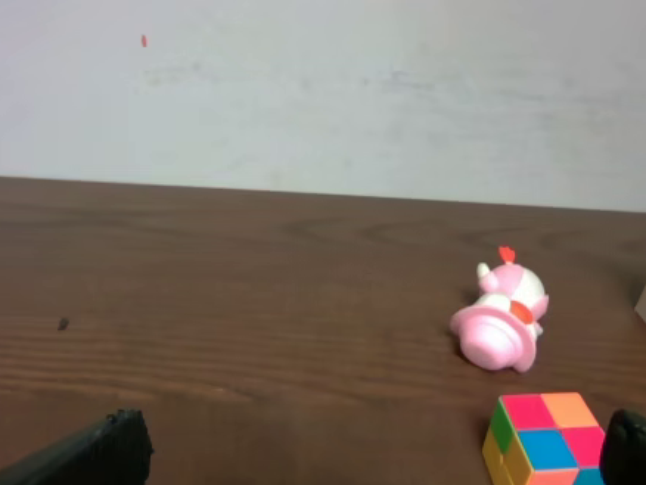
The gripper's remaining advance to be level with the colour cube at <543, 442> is 11.0 cm.
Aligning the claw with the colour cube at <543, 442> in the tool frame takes 9.1 cm to the right and 11.7 cm down.
